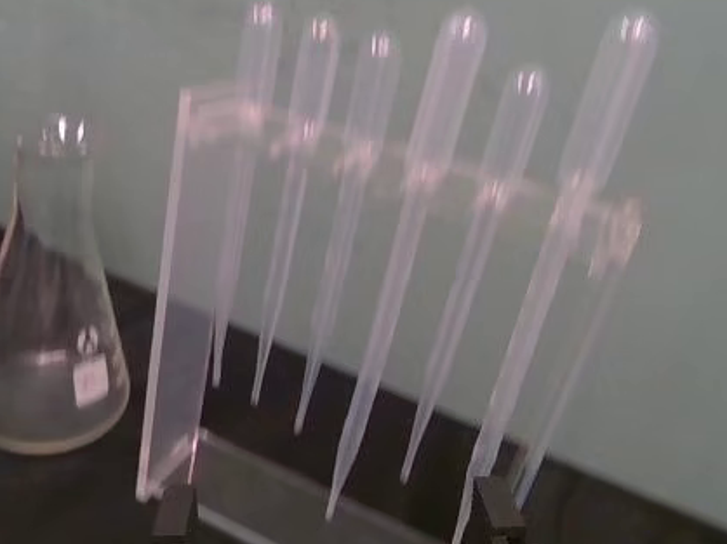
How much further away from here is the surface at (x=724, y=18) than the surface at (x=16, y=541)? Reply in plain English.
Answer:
Close to 25.3 centimeters.
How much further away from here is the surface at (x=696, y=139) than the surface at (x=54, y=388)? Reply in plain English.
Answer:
Close to 25.8 centimeters.
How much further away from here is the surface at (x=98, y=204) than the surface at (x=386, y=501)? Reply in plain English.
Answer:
Close to 47.3 centimeters.
